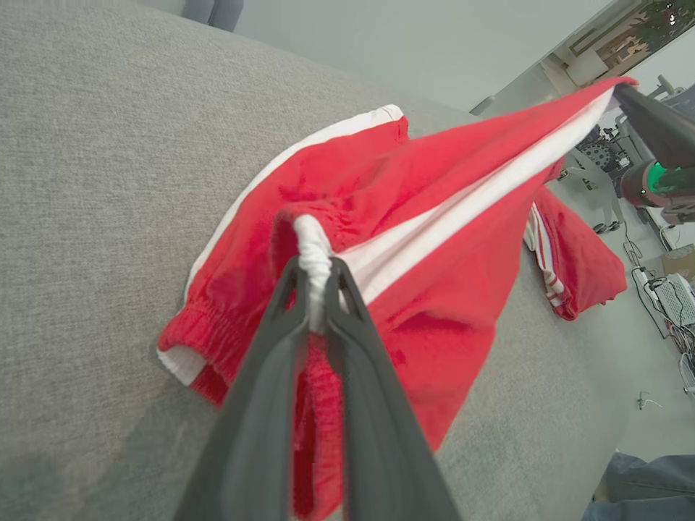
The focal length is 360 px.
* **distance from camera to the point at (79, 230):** 12.7 centimetres.
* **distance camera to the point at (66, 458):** 10.1 centimetres.
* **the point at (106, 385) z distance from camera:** 11.5 centimetres.
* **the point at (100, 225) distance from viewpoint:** 13.3 centimetres.
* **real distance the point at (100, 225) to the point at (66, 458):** 8.6 centimetres.
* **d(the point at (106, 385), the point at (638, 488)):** 105.6 centimetres.
